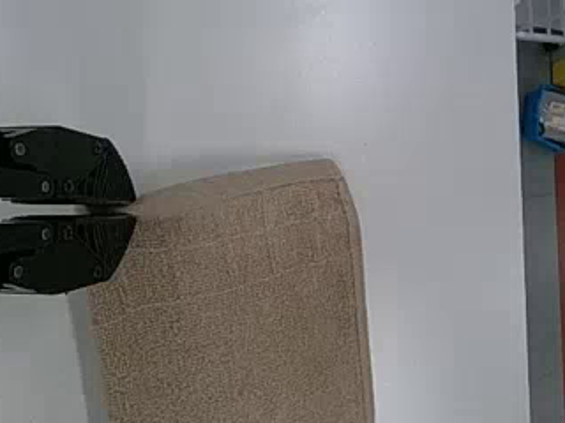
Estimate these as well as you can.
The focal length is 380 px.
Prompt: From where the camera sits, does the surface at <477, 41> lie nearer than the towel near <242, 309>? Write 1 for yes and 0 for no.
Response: 0

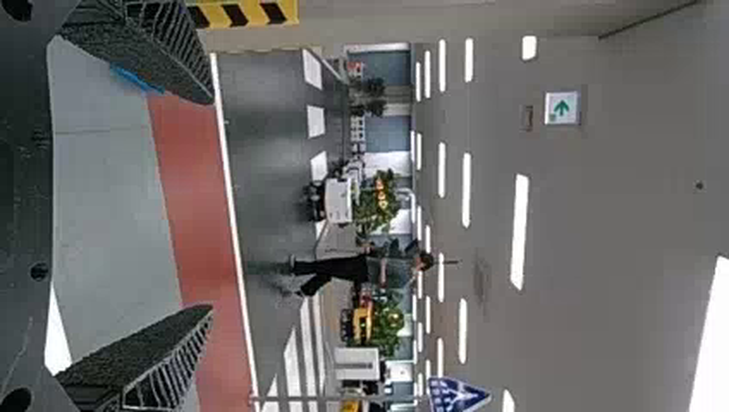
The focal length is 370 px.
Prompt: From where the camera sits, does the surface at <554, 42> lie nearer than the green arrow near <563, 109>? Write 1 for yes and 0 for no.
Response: 0

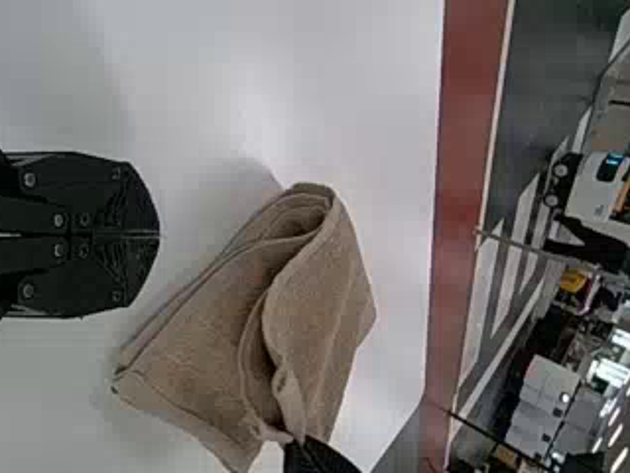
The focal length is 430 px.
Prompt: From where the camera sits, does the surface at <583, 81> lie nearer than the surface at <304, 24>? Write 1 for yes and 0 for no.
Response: 0

